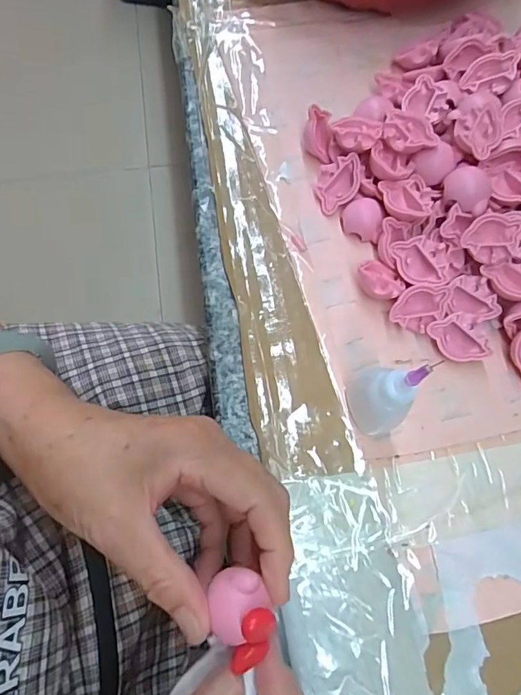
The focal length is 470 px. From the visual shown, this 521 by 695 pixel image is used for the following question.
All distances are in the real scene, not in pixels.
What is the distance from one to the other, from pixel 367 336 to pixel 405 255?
0.06 meters

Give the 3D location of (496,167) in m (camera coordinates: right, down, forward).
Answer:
(0.150, -0.115, 0.305)

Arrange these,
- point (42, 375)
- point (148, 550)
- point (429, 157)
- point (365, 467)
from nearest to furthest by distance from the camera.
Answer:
1. point (148, 550)
2. point (42, 375)
3. point (365, 467)
4. point (429, 157)

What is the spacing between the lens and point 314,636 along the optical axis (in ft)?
0.81

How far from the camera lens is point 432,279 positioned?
0.29m

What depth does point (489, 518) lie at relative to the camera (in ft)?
0.87

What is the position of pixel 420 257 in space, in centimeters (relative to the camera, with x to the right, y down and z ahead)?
(9.8, -5.5, 29.3)

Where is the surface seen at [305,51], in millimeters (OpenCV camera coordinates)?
(34, -223, 358)

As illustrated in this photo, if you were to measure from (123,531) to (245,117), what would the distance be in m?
0.29

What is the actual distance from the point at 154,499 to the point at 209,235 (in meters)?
0.18

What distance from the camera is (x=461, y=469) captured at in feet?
0.90

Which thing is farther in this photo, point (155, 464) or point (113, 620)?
point (113, 620)

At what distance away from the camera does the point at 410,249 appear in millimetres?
294

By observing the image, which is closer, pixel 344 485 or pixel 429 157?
pixel 344 485

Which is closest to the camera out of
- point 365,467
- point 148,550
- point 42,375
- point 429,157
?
point 148,550

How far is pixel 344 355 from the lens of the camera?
0.29 metres

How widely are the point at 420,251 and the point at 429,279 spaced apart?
0.72 inches

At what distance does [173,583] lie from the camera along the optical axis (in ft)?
0.63

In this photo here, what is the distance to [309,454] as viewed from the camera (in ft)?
0.90

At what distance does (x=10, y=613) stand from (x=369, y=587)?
0.17 metres

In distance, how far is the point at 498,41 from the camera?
33.2 centimetres

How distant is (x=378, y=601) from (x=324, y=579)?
31 mm
